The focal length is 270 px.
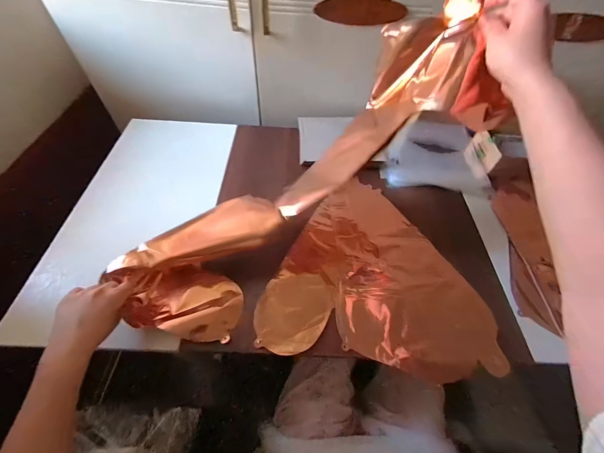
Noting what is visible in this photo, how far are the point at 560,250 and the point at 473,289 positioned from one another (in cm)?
27.2

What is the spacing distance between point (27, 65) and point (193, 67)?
458 millimetres

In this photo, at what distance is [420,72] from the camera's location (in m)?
0.38

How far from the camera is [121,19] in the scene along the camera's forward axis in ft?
2.26

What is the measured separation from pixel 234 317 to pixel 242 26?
60.9cm

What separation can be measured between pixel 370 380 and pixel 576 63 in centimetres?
96.9

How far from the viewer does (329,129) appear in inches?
27.12

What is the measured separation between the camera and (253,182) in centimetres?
62.6

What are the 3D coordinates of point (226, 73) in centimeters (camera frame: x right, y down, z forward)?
(-23.1, -47.2, 82.6)

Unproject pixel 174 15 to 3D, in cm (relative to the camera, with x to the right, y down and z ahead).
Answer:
(-34.0, -56.4, 71.6)

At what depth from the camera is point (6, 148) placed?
0.76 m

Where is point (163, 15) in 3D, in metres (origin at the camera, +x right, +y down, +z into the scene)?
(-0.368, -0.558, 0.711)

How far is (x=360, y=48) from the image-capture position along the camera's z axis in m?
0.57

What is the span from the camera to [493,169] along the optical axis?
65.2 centimetres

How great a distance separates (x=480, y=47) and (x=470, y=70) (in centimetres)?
2.5

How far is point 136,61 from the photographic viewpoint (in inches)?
30.01

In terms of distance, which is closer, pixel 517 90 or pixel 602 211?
pixel 602 211

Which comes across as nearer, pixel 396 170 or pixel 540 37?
pixel 540 37

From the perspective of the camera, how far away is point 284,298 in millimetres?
471

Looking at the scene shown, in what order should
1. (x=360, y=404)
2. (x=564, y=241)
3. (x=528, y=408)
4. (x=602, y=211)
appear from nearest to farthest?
(x=602, y=211)
(x=564, y=241)
(x=528, y=408)
(x=360, y=404)

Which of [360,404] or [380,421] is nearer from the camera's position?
[380,421]

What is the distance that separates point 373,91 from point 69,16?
755 mm

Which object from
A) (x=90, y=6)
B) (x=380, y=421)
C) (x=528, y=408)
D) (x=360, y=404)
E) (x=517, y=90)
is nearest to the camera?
(x=517, y=90)
